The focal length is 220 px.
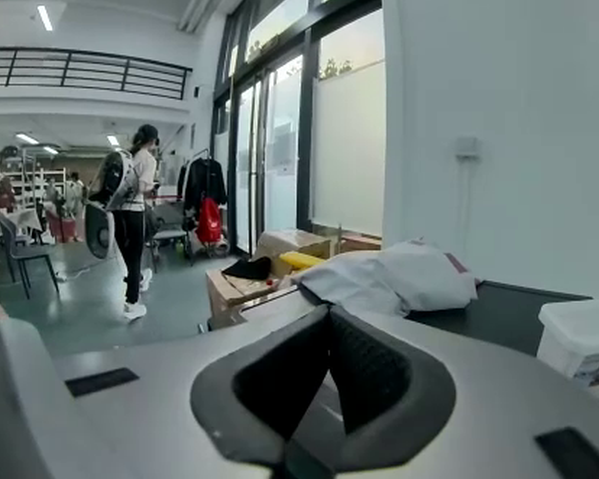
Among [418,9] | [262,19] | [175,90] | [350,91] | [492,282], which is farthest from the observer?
[175,90]

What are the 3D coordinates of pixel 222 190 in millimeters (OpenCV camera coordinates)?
(-1128, -681, 3058)

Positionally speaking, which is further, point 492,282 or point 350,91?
point 350,91

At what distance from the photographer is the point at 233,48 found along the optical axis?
2924 millimetres

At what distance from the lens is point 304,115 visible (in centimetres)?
171.7

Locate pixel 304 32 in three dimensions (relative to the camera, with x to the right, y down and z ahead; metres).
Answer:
(-0.020, -1.960, 1.534)

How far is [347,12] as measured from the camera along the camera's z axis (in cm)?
117.8

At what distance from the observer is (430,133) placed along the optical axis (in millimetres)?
757

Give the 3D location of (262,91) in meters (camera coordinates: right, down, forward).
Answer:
(-0.484, -1.702, 2.206)

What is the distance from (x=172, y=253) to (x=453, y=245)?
357.0 cm

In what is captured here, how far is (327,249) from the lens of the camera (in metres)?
1.424

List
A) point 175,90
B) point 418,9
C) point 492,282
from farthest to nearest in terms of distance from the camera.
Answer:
point 175,90 → point 418,9 → point 492,282

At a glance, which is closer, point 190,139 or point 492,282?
point 492,282

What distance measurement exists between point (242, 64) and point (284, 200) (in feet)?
7.180

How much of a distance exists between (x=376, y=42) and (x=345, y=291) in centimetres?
171.7

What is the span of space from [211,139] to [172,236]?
2053 mm

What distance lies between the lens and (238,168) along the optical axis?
293.8 cm

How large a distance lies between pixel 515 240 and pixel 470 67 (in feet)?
2.404

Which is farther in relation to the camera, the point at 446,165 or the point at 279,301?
the point at 446,165

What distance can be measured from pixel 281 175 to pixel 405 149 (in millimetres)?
1470

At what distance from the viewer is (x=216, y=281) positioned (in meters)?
1.325

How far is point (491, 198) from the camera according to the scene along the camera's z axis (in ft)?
2.084

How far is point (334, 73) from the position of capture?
1.449 m
